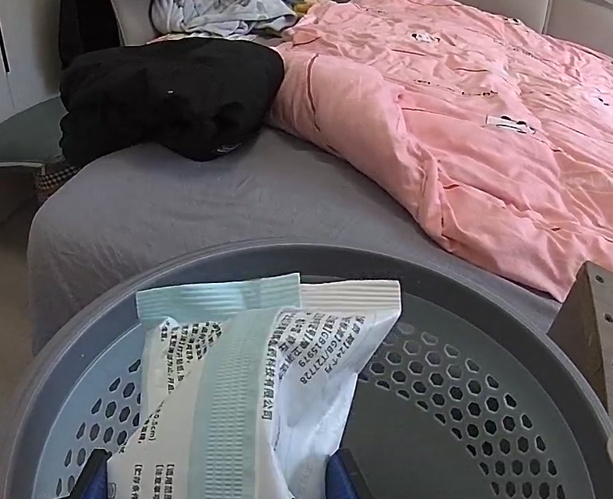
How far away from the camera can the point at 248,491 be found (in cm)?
8.3

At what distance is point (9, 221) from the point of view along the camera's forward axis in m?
1.307

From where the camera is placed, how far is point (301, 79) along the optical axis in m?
0.695

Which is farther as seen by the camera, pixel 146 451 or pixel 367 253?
pixel 367 253

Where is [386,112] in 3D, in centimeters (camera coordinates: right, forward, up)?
(10.7, 60.2, 17.9)

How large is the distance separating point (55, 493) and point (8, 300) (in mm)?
1108

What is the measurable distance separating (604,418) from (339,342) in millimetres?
158

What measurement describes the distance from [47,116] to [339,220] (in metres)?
0.967

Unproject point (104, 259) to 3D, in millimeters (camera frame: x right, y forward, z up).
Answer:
(-227, 513, -6)

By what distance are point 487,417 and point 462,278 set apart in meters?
0.079

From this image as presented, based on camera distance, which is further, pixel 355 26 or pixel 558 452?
pixel 355 26

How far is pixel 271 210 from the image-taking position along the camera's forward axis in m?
0.560

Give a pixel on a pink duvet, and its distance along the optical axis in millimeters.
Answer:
(569, 149), 740 millimeters

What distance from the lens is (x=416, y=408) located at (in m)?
0.281

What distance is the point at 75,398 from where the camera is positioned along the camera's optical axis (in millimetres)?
175

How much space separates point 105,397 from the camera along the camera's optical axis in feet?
0.650

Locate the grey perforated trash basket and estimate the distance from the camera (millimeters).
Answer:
(491, 413), 244 millimeters

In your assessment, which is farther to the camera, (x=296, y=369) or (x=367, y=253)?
(x=367, y=253)

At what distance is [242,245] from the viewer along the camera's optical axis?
0.241 m
